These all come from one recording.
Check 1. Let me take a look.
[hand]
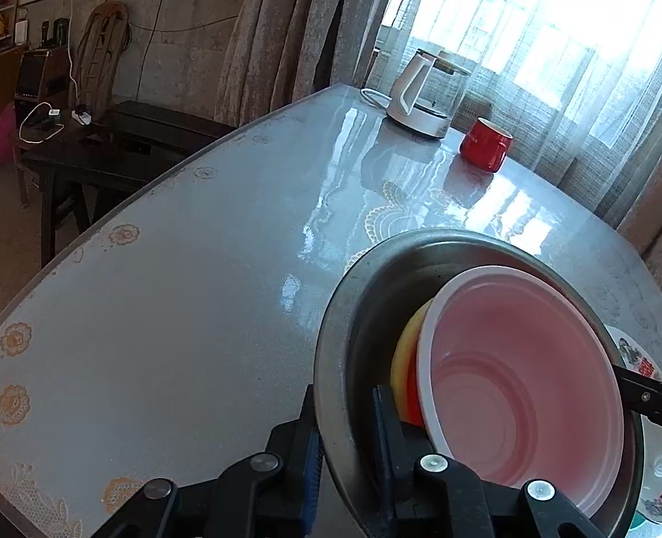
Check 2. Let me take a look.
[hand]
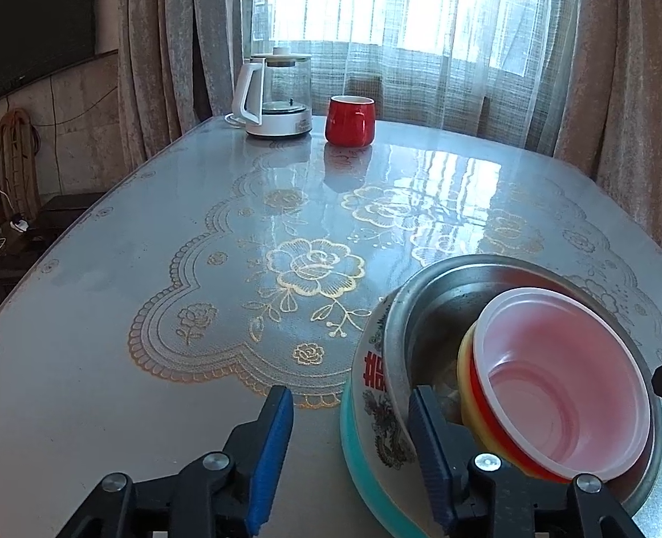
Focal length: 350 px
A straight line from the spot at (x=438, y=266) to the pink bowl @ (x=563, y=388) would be eleven centimetres long.
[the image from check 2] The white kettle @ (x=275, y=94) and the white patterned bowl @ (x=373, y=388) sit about sixty-five centimetres from each other.
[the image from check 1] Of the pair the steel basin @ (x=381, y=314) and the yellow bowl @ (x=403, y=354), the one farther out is the steel basin.
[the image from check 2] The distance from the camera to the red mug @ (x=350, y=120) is fifty-seven centimetres.
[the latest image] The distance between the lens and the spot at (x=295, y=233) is thirty-seven centimetres.
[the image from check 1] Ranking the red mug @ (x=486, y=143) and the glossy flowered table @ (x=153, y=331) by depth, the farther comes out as the red mug.
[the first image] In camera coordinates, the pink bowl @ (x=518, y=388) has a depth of sixteen centimetres.
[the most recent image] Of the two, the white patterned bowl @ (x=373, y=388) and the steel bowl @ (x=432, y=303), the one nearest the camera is the white patterned bowl.
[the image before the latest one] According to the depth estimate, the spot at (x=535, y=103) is ninety centimetres from the camera.
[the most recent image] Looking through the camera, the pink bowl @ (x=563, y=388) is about eighteen centimetres away.
